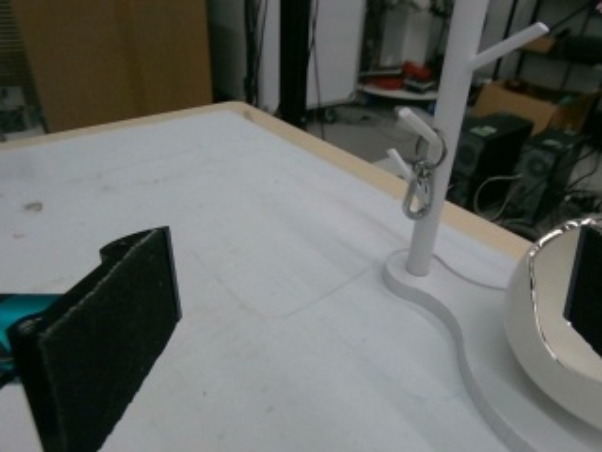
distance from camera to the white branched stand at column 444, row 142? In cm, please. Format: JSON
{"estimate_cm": 28.5}

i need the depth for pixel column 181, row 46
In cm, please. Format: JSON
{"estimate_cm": 186.7}

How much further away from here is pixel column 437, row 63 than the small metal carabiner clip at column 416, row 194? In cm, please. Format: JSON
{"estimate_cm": 259.1}

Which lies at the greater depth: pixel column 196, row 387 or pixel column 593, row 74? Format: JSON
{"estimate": "pixel column 593, row 74"}

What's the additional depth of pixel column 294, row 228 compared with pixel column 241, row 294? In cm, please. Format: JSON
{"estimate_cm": 8.3}

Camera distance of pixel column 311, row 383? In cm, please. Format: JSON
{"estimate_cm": 27.6}

